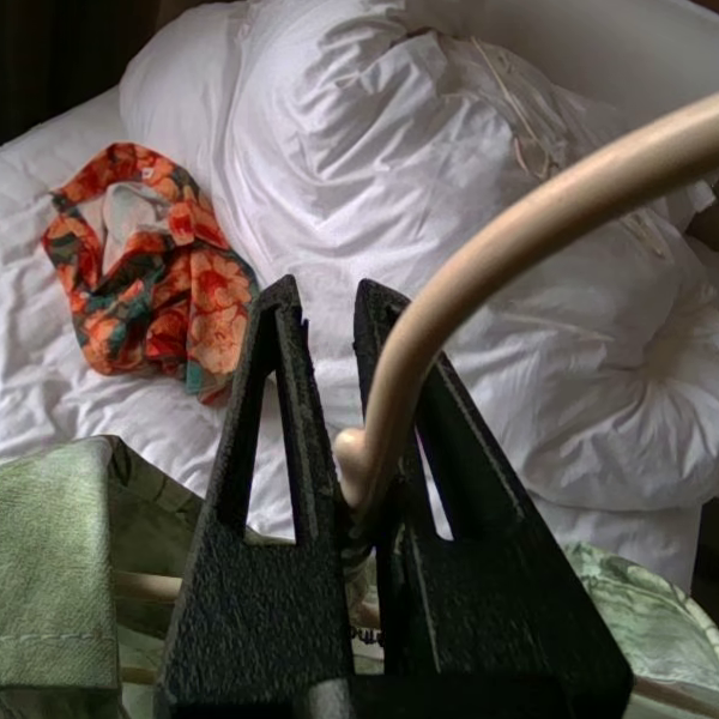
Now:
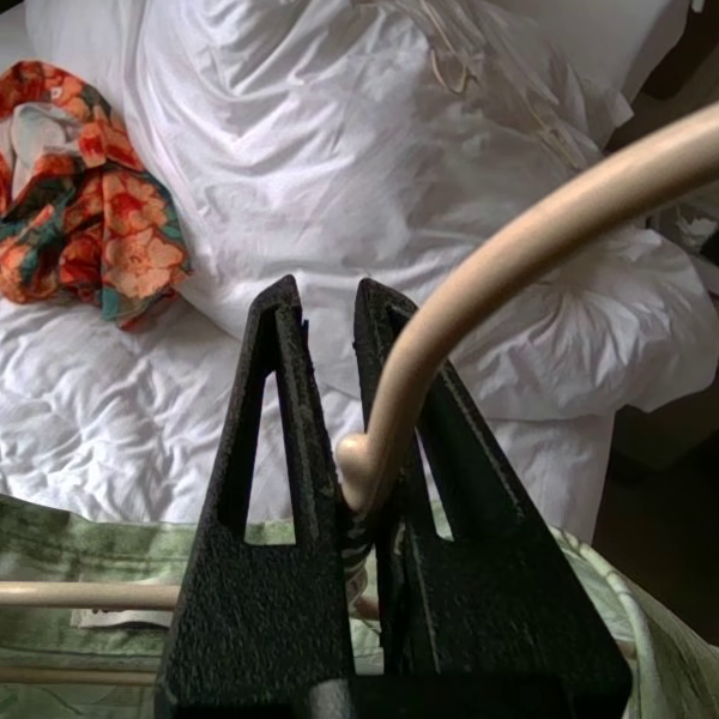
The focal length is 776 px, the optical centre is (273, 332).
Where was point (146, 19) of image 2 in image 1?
[236, 106]
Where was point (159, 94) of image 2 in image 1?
[247, 176]
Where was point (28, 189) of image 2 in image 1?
[119, 265]
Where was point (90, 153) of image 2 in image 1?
[179, 232]
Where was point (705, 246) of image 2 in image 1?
out of view
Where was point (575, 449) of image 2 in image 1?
[661, 542]
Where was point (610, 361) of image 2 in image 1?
[698, 452]
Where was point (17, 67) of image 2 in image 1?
[111, 148]
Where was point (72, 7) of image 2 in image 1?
[165, 94]
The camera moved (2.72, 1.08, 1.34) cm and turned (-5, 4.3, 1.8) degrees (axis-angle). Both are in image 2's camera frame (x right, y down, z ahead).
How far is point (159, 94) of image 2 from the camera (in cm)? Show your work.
In image 1: (247, 176)
Lens distortion: small
Corrected for the turn = (247, 176) rotated by (5, -4.3, -1.8) degrees = (181, 105)
Shift in x = 181 − 159 = 22 px
Pixels from centre = 181 − 273 = -92 px
Depth = (focal length × move right − pixels from centre × move ahead) / shift = (776 × 2.72 − (-92) × 1.34) / 22 = (2110.72 − (-123.28)) / 22 = 2234 / 22 = 101.5 cm
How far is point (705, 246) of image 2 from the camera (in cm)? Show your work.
In image 1: out of view, so can't triangulate
Depth ≈ 153.0 cm
